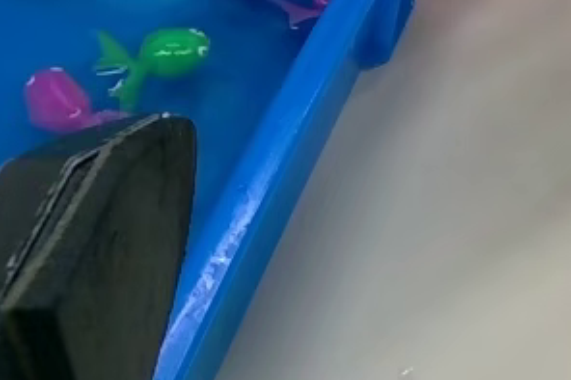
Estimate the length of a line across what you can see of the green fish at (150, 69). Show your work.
Physical size: about 3.2 cm
Endpoints: (99, 71), (195, 68)
Size in pixels = sqrt((195 - 99)^2 + (71 - 68)^2) = 96 px
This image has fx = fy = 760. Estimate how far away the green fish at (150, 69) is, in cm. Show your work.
Distance = focal length * physical size / size in pixels = 760 * 3.2 / 96 = 25.3 cm
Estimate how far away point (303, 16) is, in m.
0.282
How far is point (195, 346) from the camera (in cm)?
15.2
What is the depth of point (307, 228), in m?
0.256
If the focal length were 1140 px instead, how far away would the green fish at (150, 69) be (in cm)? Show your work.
Distance = focal length * physical size / size in pixels = 1140 * 3.2 / 96 = 38.0 cm
